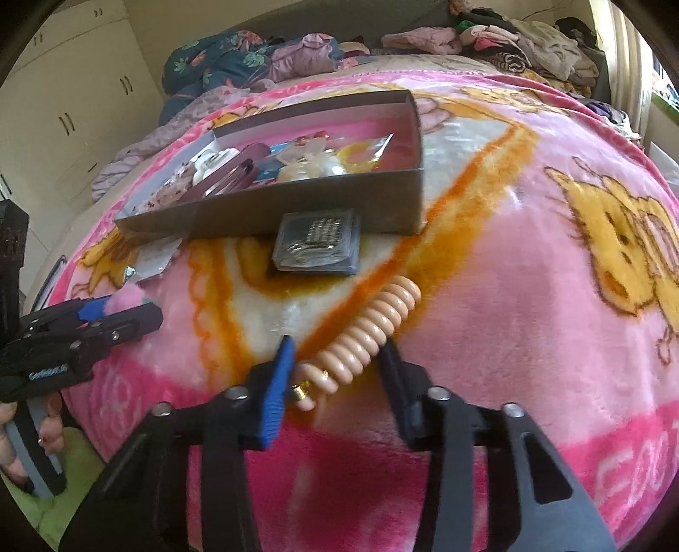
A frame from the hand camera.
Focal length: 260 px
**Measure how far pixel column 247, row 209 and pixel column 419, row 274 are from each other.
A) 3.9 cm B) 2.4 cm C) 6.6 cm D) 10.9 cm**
D) 10.9 cm

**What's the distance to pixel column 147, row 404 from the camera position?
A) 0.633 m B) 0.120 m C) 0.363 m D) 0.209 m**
B) 0.120 m

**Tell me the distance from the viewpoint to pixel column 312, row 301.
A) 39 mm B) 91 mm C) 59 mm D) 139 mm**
D) 139 mm

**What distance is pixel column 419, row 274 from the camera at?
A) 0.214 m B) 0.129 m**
B) 0.129 m

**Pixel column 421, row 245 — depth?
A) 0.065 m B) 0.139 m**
B) 0.139 m

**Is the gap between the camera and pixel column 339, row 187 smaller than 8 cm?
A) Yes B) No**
B) No

